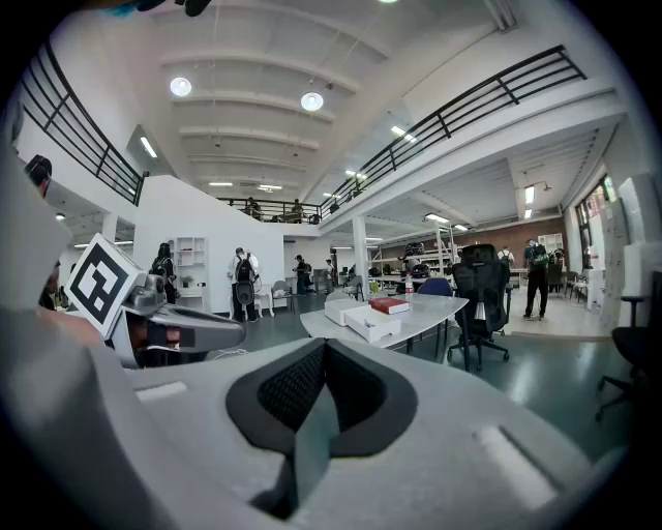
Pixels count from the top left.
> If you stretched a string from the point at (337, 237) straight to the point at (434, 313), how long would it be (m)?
5.46 m
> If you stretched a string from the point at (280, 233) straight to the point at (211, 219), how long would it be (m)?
1.74 m
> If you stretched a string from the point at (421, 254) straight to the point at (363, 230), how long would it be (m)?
1.68 m
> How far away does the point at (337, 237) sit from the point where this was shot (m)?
6.12 m
